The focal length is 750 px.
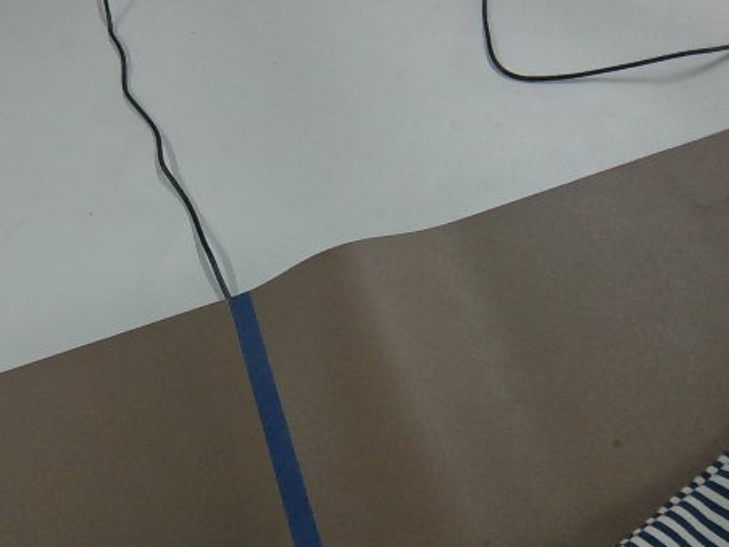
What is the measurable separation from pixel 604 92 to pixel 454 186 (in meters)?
0.123

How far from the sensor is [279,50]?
22.44 inches

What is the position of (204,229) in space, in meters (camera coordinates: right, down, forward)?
(-0.106, -0.029, 0.489)

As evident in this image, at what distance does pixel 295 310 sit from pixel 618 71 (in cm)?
31.9

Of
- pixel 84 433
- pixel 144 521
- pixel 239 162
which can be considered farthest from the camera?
pixel 239 162

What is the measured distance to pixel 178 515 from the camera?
286 millimetres

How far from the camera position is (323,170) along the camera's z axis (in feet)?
1.654

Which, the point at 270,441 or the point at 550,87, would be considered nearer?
the point at 270,441

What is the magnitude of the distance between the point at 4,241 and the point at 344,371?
0.313 meters

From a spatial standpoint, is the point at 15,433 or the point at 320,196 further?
the point at 320,196

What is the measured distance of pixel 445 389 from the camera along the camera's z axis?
302mm

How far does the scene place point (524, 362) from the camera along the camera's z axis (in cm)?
30.5

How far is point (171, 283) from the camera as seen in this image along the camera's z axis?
469mm

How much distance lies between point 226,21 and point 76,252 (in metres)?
0.229

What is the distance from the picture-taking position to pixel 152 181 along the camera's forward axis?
20.30 inches

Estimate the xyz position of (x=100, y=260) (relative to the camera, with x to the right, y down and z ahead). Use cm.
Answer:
(-17.4, -0.9, 48.5)

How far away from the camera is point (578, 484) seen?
278 millimetres

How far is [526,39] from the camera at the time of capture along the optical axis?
21.56 inches

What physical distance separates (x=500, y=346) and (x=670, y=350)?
0.064 m

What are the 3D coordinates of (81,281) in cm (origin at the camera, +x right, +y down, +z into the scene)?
(-18.4, 0.5, 47.7)

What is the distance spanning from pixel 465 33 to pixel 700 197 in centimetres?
27.3

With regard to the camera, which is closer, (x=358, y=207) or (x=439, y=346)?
(x=439, y=346)

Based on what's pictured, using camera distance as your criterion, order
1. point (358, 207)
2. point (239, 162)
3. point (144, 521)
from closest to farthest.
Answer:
point (144, 521) < point (358, 207) < point (239, 162)
